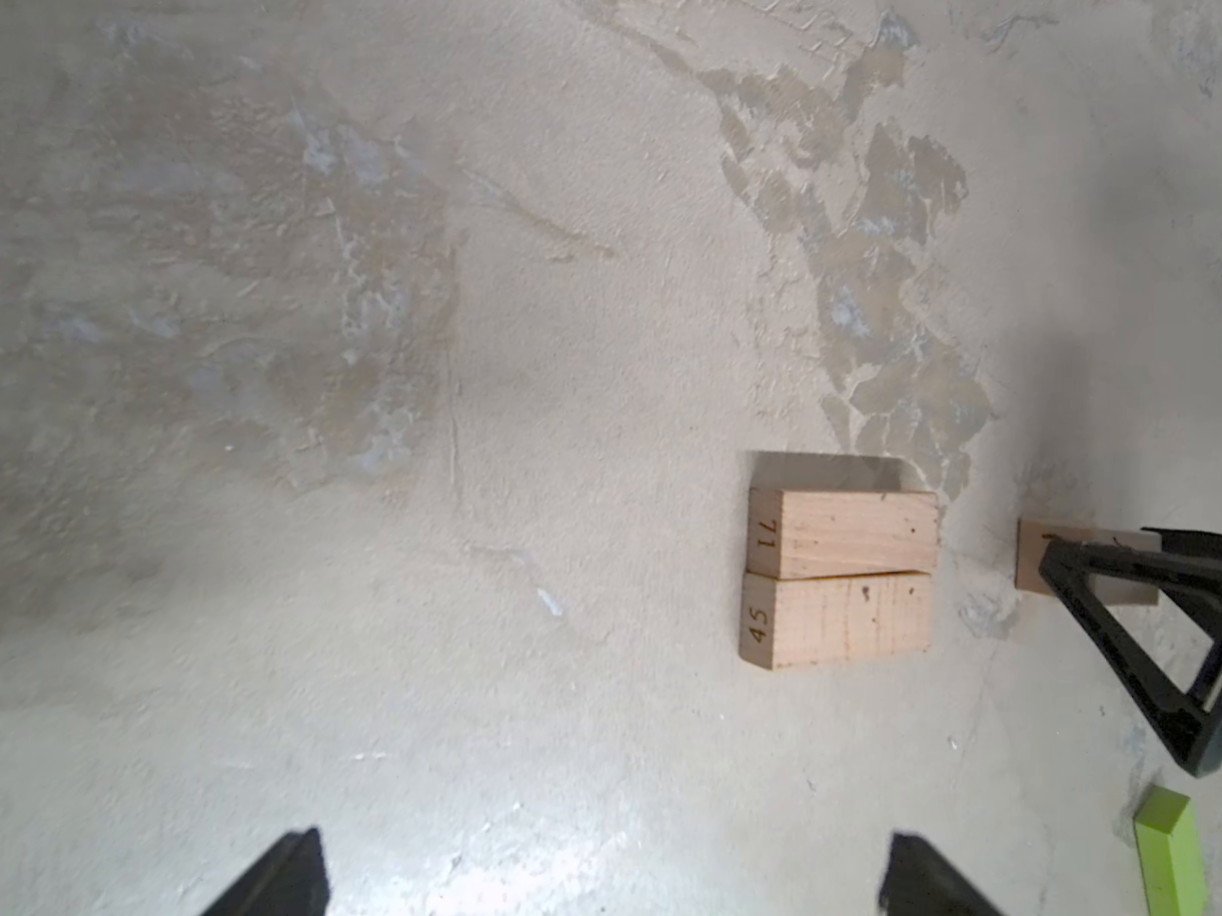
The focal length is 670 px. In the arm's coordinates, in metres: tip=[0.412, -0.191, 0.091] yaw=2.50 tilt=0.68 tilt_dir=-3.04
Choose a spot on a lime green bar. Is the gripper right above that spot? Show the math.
Lime green bar: at (1165, 820)
Spot straight below the gripper: (434, 652)
Error right in the picture ≈ 0.365 m
Error up in the picture ≈ -0.142 m
Picture right, in the arm's axes = (cos(yaw), sin(yaw)) = (cos(2.50), sin(2.50)) = (-0.801, 0.598)
Picture up, in the arm's axes = (-sin(yaw), cos(yaw)) = (-0.598, -0.801)
Move = error right · picture right + error up · picture up = 0.365 · (-0.801, 0.598) + (-0.142) · (-0.598, -0.801) = (-0.207, 0.332) m
New position = tip + move = (0.412, -0.191) + (-0.207, 0.332) = (0.205, 0.141) m
Distance to move = √((-0.207)² + 0.332²) = 0.391 m
Lined up (within 0.02 m)? 0.391 ≥ 0.02, so no
